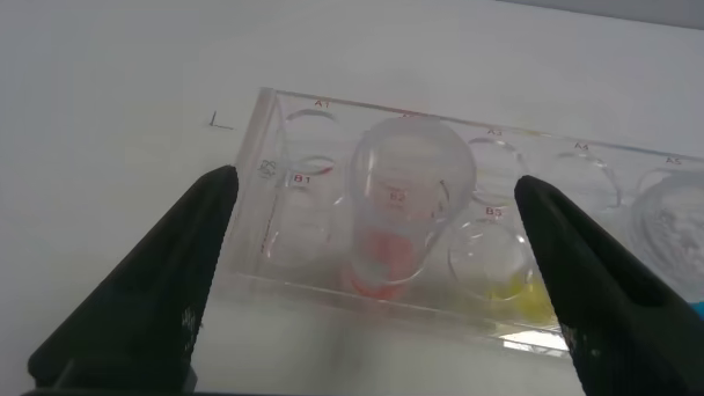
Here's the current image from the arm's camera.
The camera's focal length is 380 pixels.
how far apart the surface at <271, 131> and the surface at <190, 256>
Approx. 6.5in
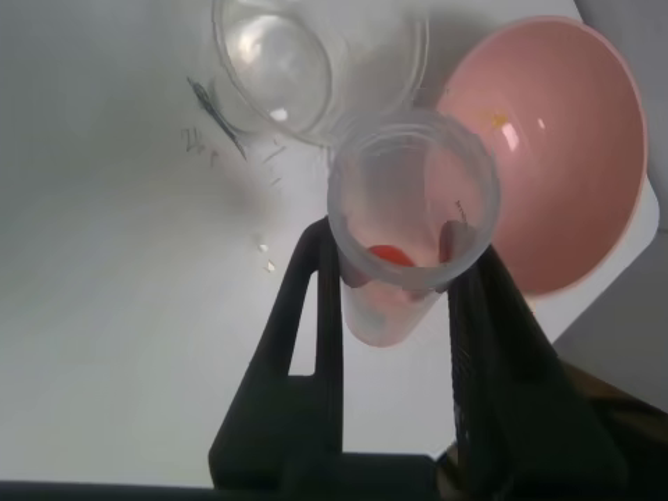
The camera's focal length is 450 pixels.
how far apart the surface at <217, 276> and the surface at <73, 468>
Approx. 5.3in
